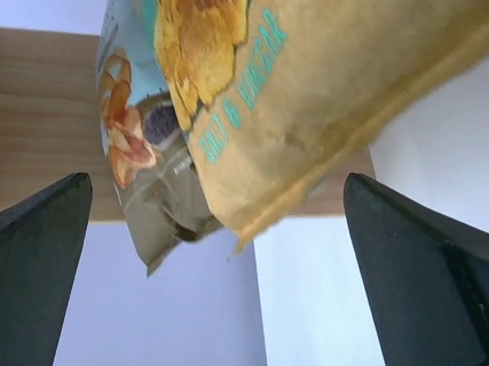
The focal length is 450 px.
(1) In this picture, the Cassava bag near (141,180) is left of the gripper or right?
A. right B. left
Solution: B
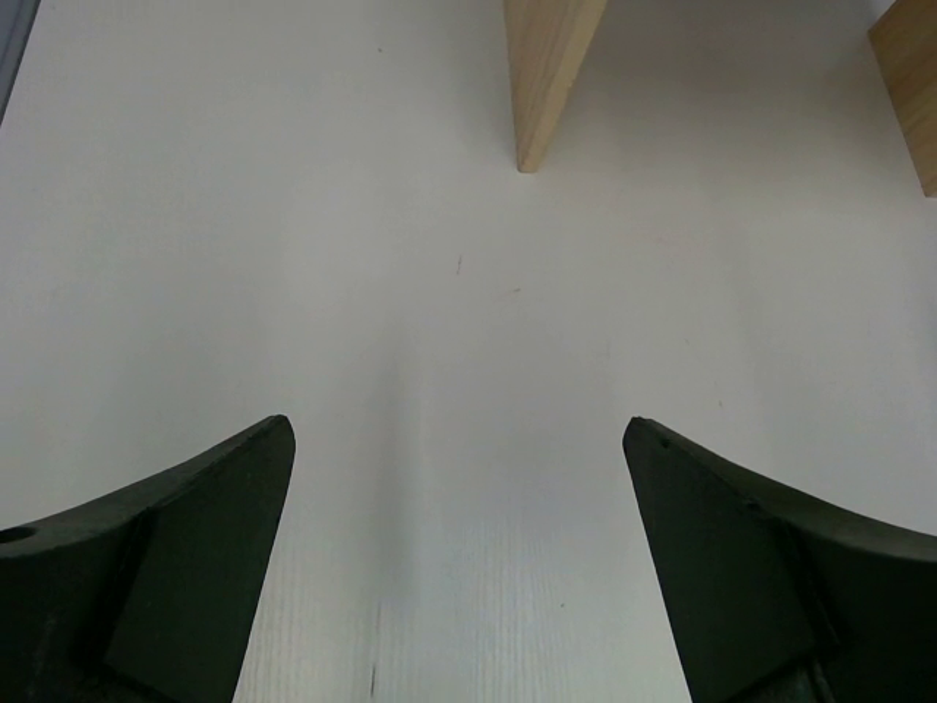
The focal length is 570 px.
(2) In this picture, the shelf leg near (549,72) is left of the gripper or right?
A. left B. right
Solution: B
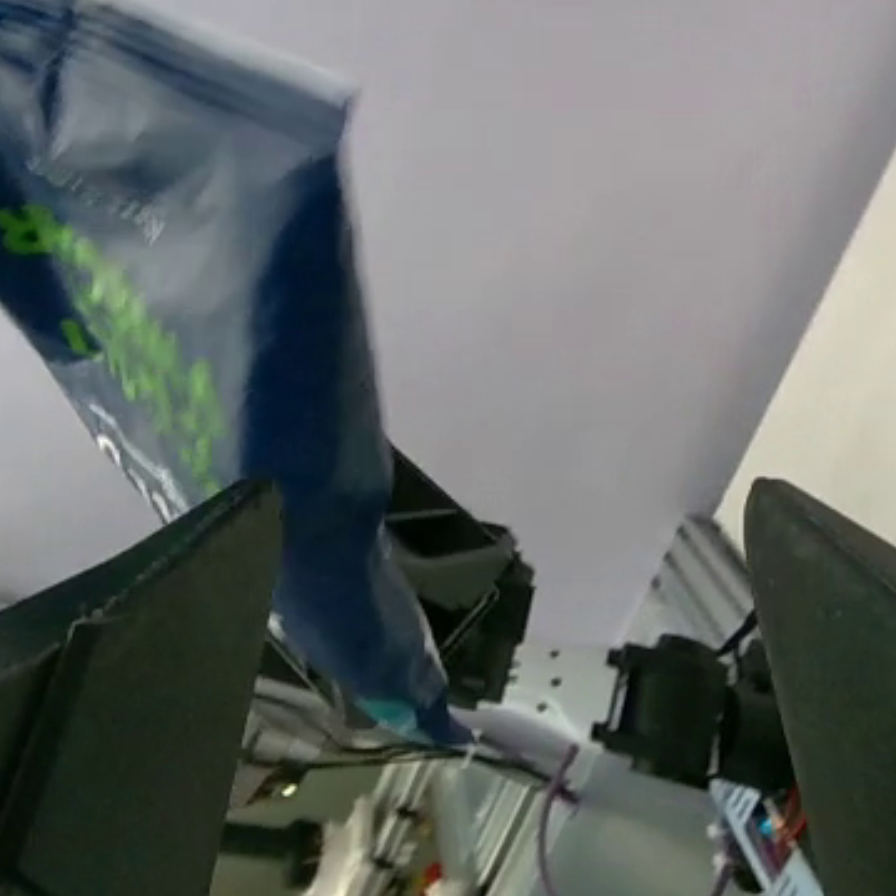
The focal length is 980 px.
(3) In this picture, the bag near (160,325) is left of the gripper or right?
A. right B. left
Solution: B
